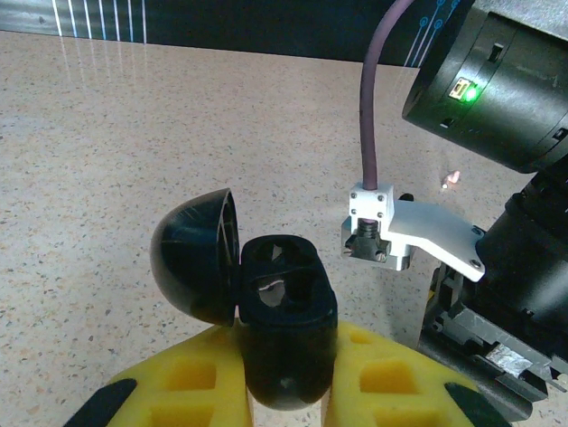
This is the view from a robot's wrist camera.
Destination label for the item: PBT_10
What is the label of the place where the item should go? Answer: The item should go to PBT_10.
Is the separation between the point at [515, 355] and the camera under 9 cm? (yes/no) Answer: no
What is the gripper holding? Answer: A black case with its lid open
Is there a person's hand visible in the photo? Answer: No, there is no hand in view.
Give an estimate of the distance between the black charging case at [286, 313] and the point at [506, 118]. Tell me briefly. Answer: 11.8 cm
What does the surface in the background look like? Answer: A beige speckled floor
